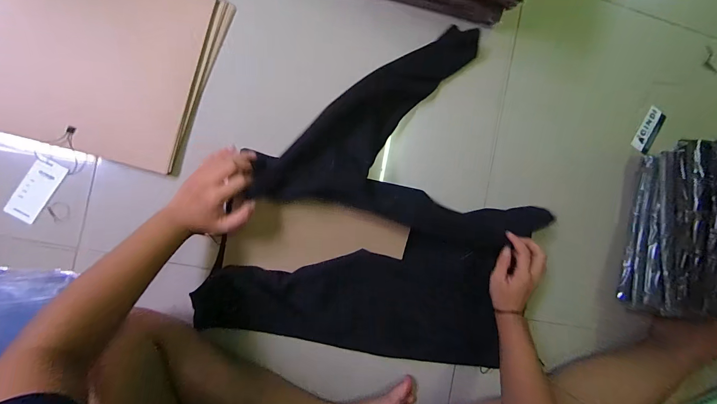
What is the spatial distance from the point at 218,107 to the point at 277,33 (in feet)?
0.48

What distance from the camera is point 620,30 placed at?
0.60 meters

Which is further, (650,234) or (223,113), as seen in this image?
(650,234)

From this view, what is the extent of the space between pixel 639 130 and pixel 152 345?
87.0cm

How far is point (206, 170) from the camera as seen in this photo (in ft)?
1.28

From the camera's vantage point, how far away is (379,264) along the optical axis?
504 mm

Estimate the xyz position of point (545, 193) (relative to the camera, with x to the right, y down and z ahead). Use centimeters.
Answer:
(39.8, -1.8, 68.6)

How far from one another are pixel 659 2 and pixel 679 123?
33.6cm

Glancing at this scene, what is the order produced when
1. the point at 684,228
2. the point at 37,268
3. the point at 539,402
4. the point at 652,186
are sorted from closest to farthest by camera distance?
the point at 539,402
the point at 37,268
the point at 684,228
the point at 652,186

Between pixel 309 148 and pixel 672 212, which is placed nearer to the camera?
pixel 309 148

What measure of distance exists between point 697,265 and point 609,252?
4.83 inches

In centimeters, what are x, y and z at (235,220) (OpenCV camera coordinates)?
(-15.7, 2.3, 40.9)

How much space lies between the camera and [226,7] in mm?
478

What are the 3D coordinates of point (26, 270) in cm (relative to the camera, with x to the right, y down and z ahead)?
(-45.2, 9.3, 43.9)

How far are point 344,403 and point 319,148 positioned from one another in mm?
378

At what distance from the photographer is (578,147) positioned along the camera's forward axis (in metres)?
0.67

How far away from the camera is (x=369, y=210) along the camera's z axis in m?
0.49

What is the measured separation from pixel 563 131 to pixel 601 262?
274 mm

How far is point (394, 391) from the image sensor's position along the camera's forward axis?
499 mm

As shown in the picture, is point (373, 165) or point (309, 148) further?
point (373, 165)

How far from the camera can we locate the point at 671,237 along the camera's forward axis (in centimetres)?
53.4

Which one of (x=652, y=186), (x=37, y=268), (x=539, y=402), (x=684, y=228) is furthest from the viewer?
(x=652, y=186)

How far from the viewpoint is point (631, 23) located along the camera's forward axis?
22.92 inches
